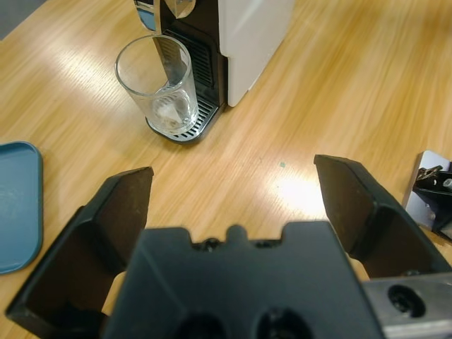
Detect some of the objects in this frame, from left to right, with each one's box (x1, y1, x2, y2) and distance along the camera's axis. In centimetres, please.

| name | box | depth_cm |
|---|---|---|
| blue tray | [0, 142, 42, 274] | 27.9 |
| clear glass cup | [115, 35, 198, 135] | 25.9 |
| coffee machine | [134, 0, 295, 143] | 20.0 |

